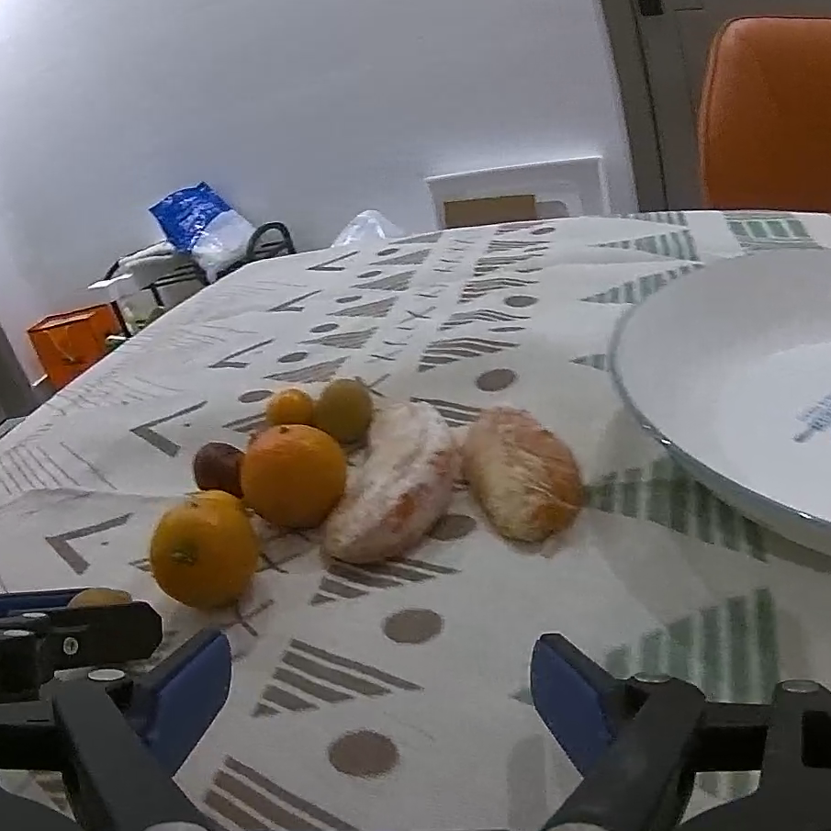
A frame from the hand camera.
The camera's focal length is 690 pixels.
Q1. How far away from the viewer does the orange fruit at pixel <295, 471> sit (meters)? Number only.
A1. 0.25

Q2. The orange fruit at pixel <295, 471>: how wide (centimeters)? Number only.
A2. 4

